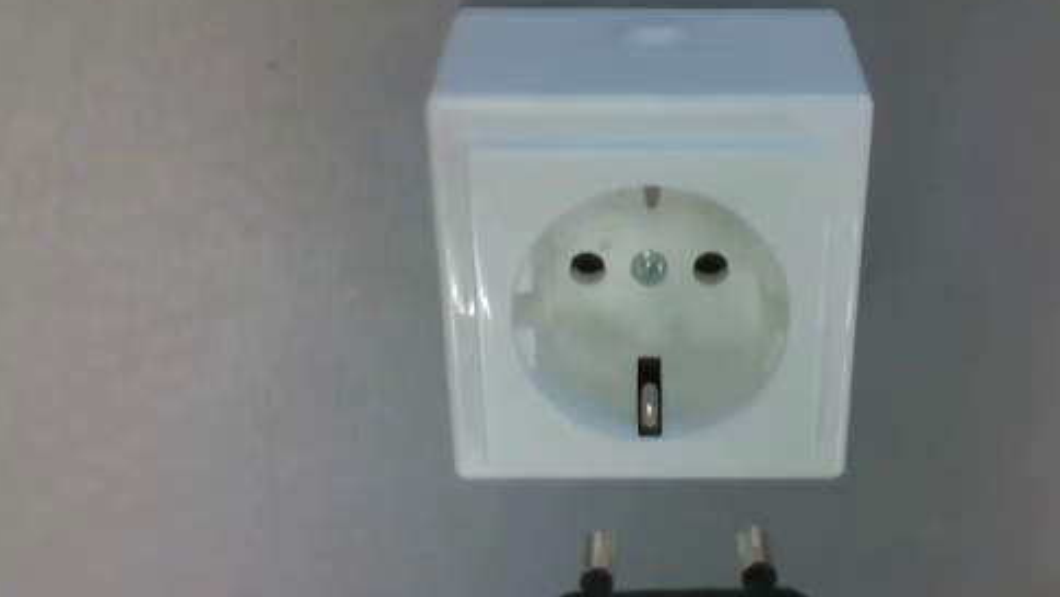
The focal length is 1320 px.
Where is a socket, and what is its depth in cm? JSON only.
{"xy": [650, 173], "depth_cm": 17.6}
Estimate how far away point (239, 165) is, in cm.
23.0
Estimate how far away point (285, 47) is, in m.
0.220
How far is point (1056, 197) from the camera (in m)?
0.234
